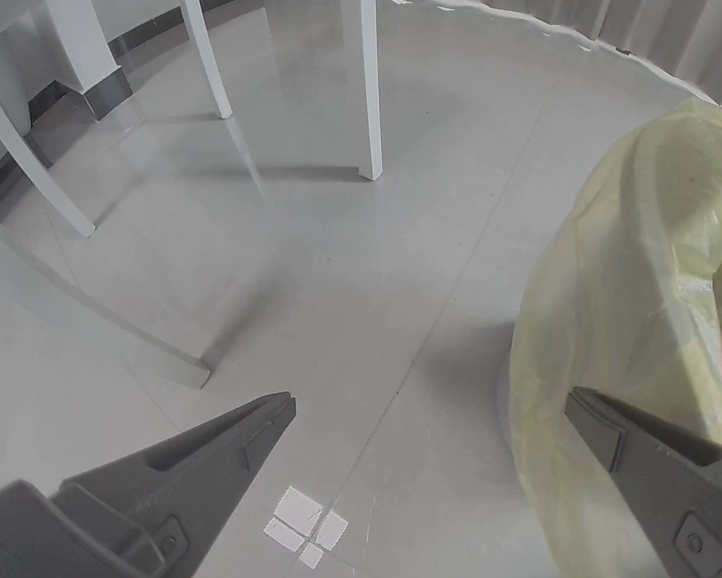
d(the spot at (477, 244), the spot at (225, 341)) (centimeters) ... 31.3
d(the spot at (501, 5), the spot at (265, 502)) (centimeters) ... 153.8
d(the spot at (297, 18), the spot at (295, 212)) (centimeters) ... 102.1
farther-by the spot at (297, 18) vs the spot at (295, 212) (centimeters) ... 46.1
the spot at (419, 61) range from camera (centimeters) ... 59.1
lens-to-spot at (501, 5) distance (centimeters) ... 76.7
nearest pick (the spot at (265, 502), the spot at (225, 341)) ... spot at (265, 502)
